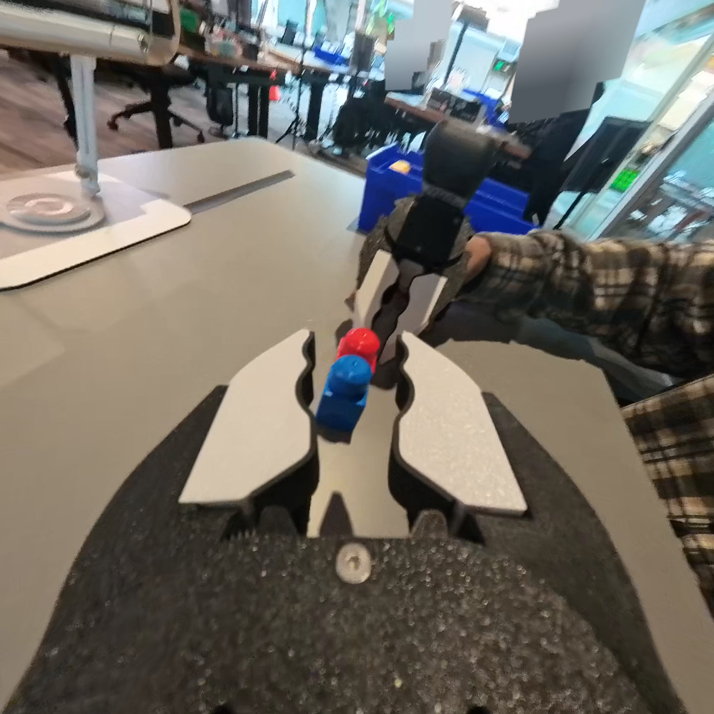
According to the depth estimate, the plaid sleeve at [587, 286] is 0.352m from the camera.
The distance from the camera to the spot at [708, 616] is 0.208m.
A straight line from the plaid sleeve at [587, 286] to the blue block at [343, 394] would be 0.334m long.
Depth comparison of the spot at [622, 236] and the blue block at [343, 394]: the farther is the spot at [622, 236].
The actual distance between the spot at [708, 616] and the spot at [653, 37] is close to 7.105m.
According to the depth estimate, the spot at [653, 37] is 4.101m from the camera.
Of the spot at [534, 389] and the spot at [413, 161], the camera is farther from the spot at [413, 161].
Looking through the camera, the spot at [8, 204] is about 0.290m away.
